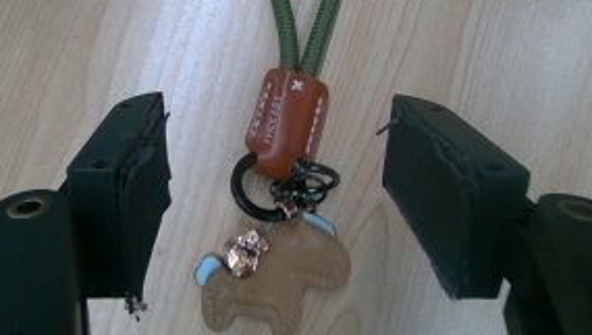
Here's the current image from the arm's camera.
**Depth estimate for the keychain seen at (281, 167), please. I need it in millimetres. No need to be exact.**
168

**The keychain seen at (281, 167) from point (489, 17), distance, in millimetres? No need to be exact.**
103

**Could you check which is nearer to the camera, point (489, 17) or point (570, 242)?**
point (570, 242)

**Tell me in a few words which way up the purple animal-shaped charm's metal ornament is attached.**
The animal-shaped charm is tan, not purple.

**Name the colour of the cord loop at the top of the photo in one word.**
Green

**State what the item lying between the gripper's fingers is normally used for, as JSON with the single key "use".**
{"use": "holding keys together"}

